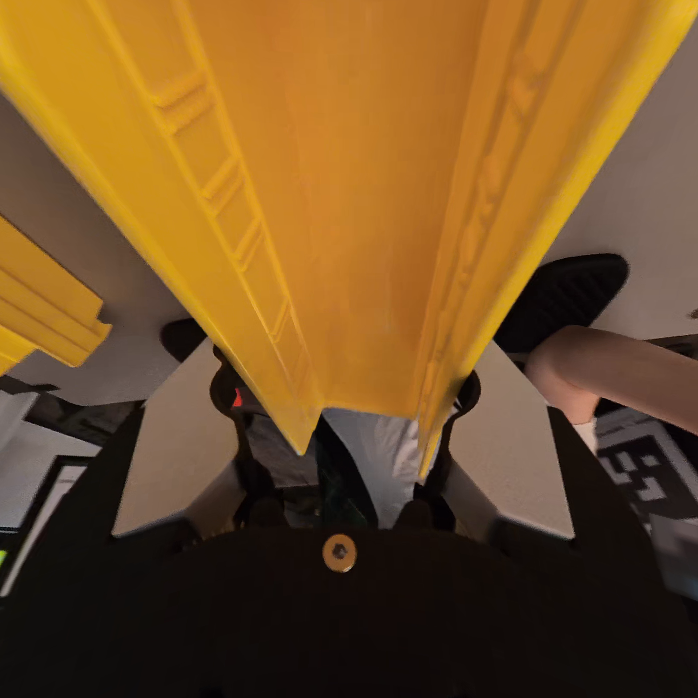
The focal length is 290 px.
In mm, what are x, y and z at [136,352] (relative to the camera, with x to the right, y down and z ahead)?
(-344, 6, 473)

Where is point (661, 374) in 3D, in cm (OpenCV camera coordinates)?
(34.0, 2.8, 31.9)

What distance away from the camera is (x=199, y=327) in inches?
16.44

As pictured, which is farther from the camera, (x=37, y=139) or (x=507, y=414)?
(x=37, y=139)

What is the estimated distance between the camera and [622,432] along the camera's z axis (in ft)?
2.129

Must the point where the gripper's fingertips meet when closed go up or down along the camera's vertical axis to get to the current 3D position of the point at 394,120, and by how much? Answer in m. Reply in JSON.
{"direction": "up", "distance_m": 0.103}

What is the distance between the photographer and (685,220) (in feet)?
1.030

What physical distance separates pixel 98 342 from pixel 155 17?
0.391 m

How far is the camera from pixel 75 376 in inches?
20.79

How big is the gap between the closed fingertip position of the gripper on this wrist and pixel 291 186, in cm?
8.0

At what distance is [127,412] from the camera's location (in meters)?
2.152

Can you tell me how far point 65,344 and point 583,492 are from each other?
440mm

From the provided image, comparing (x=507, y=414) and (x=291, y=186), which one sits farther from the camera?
(x=291, y=186)

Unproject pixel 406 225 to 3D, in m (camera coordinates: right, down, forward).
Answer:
(0.037, -0.079, 0.188)

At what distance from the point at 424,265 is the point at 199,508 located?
191mm

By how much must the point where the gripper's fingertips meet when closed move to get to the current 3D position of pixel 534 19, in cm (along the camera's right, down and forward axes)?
(4.3, -6.2, -8.5)

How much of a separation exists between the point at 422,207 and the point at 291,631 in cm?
19.3

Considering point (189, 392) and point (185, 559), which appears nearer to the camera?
point (185, 559)

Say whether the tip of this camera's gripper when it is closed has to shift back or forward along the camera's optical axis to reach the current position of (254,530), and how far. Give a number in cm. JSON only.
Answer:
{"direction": "back", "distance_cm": 9.9}

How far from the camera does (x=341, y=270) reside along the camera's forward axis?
21.7cm

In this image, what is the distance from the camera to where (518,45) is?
0.074 metres

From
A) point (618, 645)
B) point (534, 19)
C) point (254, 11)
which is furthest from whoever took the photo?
point (254, 11)

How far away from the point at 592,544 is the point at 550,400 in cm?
48.3

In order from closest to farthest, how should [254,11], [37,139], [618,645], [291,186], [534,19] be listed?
[618,645] < [534,19] < [254,11] < [291,186] < [37,139]

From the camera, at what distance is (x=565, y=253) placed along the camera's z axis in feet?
1.134

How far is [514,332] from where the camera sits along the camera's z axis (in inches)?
17.38

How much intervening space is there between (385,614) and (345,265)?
0.647ft
